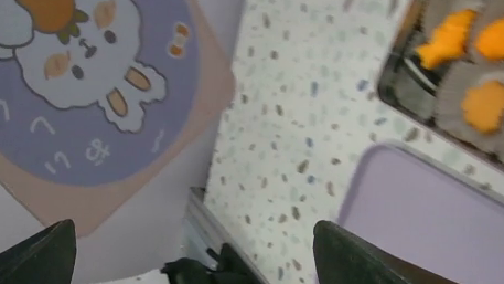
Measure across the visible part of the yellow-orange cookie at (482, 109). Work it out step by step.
Physical span ≈ 4.0 cm
Endpoints: (474, 127), (497, 82)
Apparent span = √((497 - 474)² + (127 - 82)²) = 51 px
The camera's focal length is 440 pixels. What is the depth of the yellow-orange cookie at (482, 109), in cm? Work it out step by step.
Depth = focal length × physical span / apparent span = 440 × 4.0 / 51 = 34.5 cm
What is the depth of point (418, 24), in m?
0.399
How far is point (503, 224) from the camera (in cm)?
35.9
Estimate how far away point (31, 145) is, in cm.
26.3
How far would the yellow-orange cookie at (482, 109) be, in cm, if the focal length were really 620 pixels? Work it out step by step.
Depth = focal length × physical span / apparent span = 620 × 4.0 / 51 = 48.6 cm
